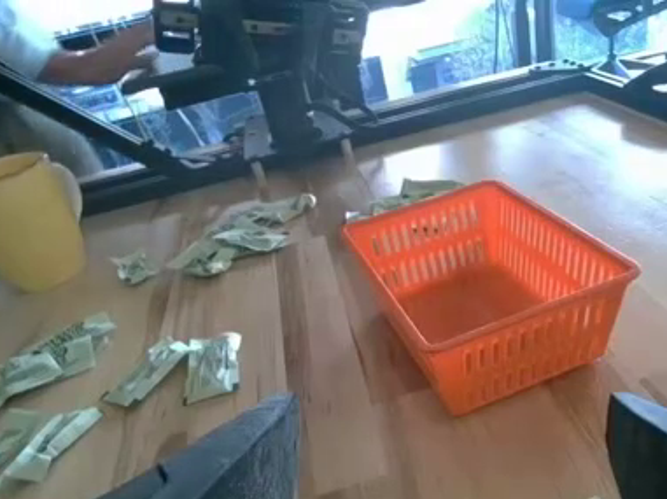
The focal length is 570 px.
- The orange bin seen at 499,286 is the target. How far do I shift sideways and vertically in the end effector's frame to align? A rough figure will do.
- 0.05 m to the right; 0.06 m down
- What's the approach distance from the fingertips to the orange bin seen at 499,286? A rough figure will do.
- 0.26 m
